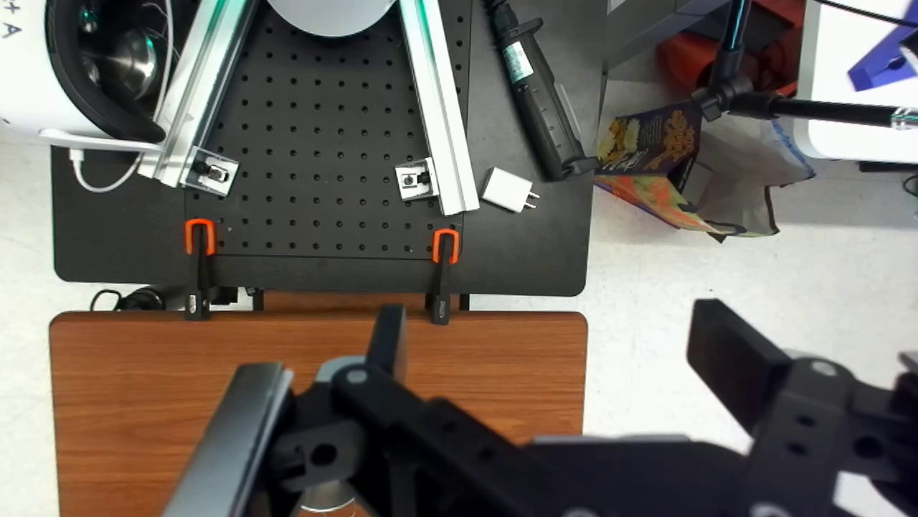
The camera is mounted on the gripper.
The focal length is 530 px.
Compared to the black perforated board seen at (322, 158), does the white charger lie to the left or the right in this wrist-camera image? Right.
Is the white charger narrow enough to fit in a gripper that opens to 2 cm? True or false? False.
